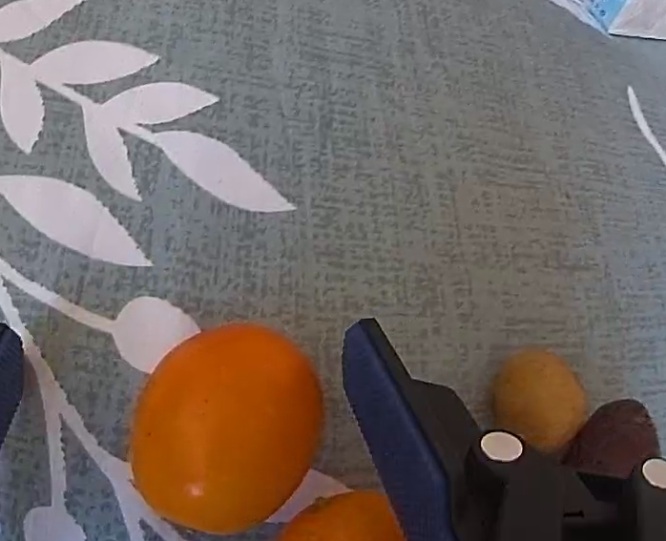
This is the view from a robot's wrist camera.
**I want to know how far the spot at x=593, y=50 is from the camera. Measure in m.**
0.257 m

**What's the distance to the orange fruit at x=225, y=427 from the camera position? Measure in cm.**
10.3 cm

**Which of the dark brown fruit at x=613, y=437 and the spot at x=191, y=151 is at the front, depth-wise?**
the dark brown fruit at x=613, y=437

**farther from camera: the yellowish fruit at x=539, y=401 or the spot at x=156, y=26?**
the spot at x=156, y=26

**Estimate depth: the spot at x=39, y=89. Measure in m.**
0.149 m

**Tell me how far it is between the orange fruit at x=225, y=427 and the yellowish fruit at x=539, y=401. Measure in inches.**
3.2 in

